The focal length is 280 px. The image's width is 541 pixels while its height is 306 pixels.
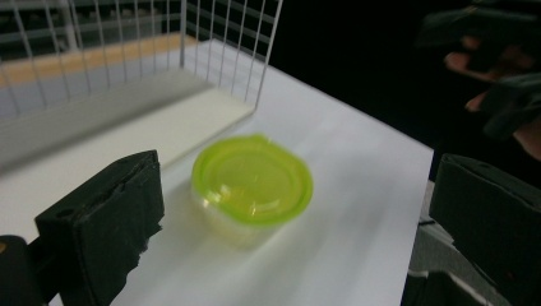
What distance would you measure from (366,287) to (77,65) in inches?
18.41

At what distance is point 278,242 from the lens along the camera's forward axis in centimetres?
27.0

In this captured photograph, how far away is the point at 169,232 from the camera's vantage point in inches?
9.81

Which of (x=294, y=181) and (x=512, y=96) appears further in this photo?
(x=294, y=181)

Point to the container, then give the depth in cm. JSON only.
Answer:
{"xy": [251, 185], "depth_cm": 24.2}

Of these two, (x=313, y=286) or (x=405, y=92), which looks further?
(x=405, y=92)

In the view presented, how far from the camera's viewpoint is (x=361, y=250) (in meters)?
0.29

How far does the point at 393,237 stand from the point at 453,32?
0.21 metres

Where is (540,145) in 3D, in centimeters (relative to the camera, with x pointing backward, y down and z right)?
(-25.0, -0.7, 24.5)

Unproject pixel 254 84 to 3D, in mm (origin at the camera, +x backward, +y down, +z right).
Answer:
(-496, -123, -29)

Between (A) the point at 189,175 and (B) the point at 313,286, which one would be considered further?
(A) the point at 189,175

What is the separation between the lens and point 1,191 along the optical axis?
22.4 cm

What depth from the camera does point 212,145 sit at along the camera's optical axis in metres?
0.26

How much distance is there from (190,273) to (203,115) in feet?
0.69

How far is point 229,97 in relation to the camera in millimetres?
422

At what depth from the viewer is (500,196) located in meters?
0.07

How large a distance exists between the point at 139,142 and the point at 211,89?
0.16 m

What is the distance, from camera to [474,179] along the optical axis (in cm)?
7.1
